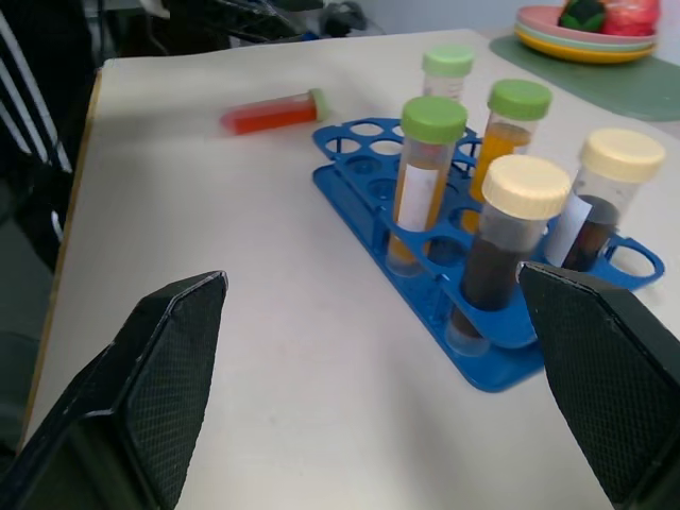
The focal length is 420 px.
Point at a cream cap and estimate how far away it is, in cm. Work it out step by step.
Location: (525, 186)
Endpoints: (485, 177), (566, 197)
Size in the image = sqrt((566 - 485)^2 + (197 - 177)^2) = 83 px
Real size: about 3.2 cm
Depth = focal length * real size / size in the image = 420 * 3.2 / 83 = 16.2 cm
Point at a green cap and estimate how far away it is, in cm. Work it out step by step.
Location: (432, 119)
Endpoints: (402, 120), (465, 120)
Size in the image = 465 - 402 = 63 px
Real size: about 3.3 cm
Depth = focal length * real size / size in the image = 420 * 3.3 / 63 = 22.0 cm
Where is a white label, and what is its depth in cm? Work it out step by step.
Location: (419, 181)
Endpoints: (402, 196), (430, 202)
Size in the image = sqrt((430 - 402)^2 + (202 - 196)^2) = 29 px
Real size: about 1.7 cm
Depth = focal length * real size / size in the image = 420 * 1.7 / 29 = 24.6 cm
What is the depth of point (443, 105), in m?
0.226
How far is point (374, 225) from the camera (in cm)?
28.8
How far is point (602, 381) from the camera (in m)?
0.070
